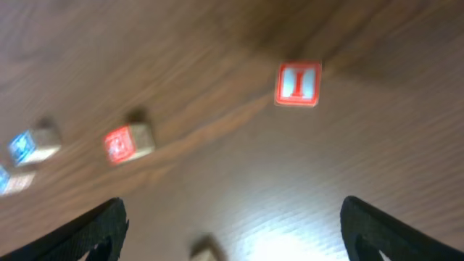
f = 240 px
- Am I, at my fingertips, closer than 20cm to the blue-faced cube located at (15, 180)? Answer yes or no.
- no
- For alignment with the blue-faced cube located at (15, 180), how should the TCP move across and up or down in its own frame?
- 28.1cm left, 11.6cm down
